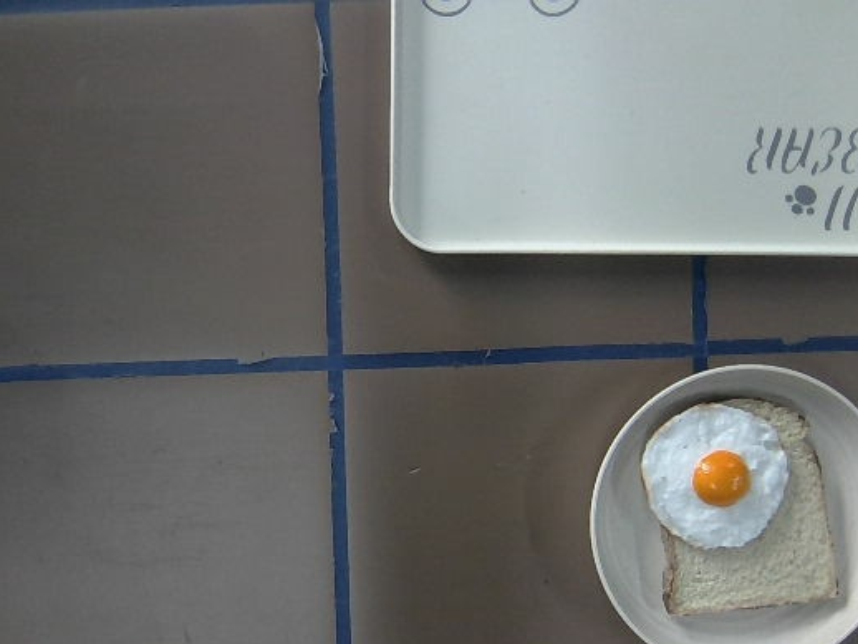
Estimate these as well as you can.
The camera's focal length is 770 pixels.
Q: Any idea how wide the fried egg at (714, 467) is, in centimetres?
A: 9
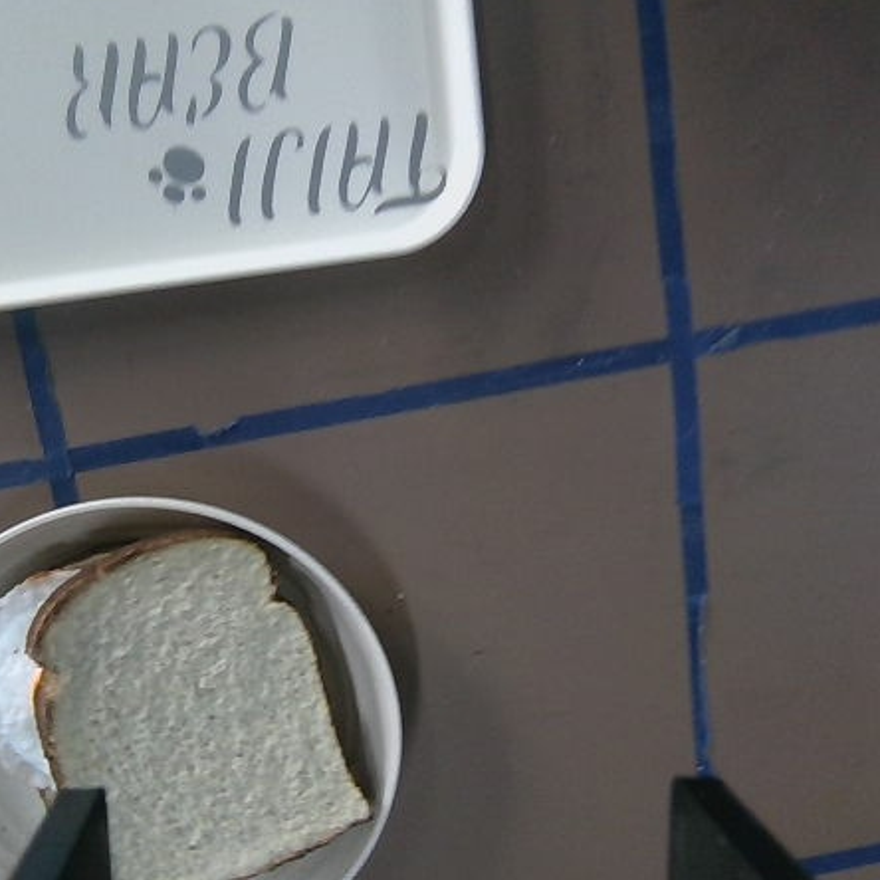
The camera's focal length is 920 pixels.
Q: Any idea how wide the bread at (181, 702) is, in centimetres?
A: 10
